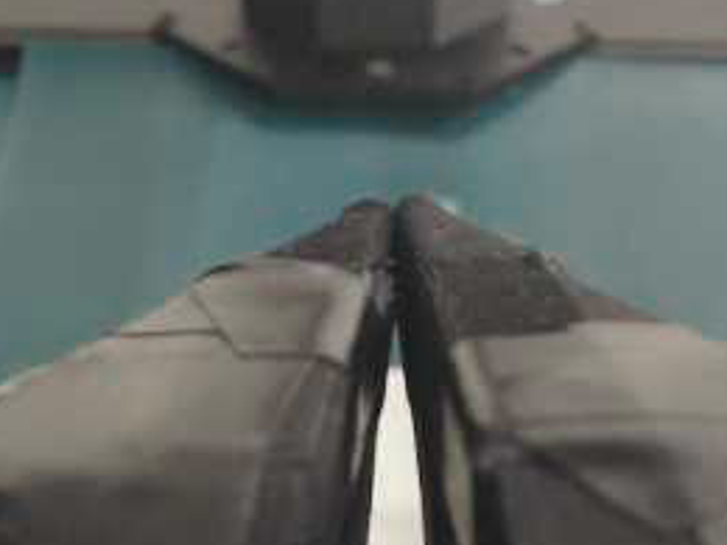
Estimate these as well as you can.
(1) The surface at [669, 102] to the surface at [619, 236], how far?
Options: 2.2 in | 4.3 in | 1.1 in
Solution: 4.3 in
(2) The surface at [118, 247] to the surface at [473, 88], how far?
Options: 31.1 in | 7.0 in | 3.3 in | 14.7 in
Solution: 7.0 in
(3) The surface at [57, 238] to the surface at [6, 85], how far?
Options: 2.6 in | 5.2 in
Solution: 5.2 in
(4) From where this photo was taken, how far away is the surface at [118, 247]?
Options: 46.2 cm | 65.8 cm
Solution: 65.8 cm
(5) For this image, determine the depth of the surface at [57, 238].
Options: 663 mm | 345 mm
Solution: 663 mm
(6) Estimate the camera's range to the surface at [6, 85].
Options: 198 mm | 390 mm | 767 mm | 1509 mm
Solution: 767 mm
